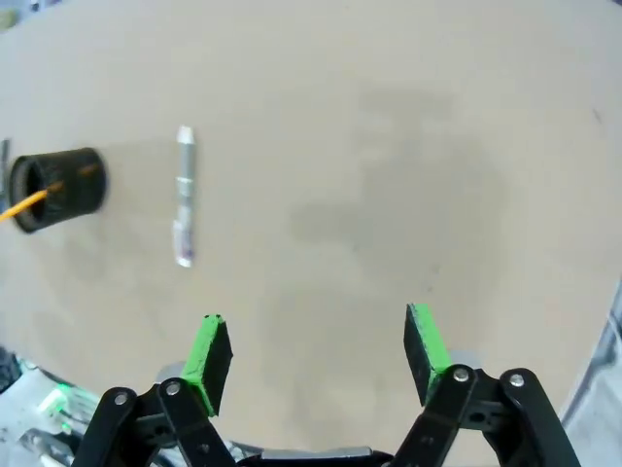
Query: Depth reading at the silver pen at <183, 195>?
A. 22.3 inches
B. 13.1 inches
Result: B
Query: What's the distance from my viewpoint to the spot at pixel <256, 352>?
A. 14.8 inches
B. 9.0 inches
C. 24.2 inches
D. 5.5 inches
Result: A
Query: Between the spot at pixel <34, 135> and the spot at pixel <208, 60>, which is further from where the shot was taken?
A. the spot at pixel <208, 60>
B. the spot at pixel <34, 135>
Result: B
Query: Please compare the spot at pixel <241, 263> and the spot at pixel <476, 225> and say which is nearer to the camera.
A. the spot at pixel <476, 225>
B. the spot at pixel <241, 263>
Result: A
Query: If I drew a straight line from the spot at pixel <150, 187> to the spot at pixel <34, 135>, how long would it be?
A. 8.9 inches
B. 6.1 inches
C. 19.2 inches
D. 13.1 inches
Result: A
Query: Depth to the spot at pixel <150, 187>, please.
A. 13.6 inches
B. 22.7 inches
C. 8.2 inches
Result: A
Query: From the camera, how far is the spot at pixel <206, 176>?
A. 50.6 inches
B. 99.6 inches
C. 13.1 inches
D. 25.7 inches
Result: C
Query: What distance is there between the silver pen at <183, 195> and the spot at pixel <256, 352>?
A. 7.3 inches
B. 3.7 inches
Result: A
